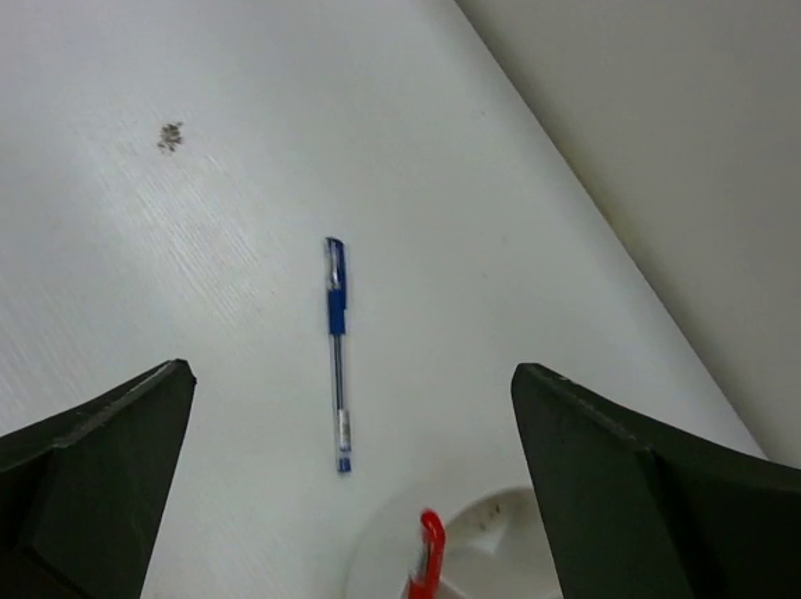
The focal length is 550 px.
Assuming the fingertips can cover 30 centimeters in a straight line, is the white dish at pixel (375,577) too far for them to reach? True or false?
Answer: False.
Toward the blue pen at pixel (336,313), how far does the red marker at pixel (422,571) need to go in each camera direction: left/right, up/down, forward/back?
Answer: Left by 4.1 centimeters, up by 11.1 centimeters, forward by 11.6 centimeters.
